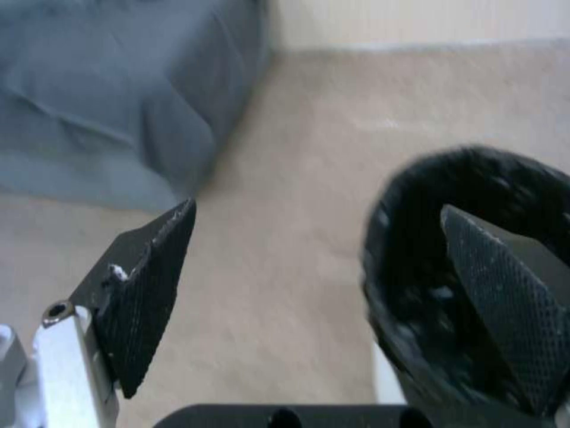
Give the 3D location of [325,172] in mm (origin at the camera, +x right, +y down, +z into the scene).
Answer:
(105, -92, 780)

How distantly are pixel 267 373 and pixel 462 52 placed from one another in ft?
3.50

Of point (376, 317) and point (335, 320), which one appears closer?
point (376, 317)

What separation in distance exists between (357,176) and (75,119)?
659 millimetres

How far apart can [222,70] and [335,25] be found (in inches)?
22.68

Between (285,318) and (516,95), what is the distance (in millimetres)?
836

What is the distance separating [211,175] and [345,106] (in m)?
0.46

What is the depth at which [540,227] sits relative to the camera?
0.34 meters

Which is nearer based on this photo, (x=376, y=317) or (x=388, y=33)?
(x=376, y=317)

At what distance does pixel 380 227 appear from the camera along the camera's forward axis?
1.032 ft

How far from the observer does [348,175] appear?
759 millimetres

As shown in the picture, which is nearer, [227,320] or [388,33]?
[227,320]

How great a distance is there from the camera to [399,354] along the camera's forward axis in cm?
24.0

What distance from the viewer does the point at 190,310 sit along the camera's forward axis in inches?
23.57

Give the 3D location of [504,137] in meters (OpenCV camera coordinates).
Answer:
(0.562, -0.157, 0.747)

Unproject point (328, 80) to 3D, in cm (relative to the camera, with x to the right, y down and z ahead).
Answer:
(15.3, -37.7, 106.5)

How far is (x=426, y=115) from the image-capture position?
855 millimetres

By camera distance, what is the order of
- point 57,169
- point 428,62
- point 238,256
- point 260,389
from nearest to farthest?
point 260,389 < point 238,256 < point 57,169 < point 428,62

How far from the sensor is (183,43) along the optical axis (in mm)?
664

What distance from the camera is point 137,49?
2.136 feet

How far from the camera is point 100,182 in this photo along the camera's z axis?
776 millimetres

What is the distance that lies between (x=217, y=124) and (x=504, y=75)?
0.89 metres

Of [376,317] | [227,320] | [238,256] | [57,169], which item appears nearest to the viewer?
[376,317]
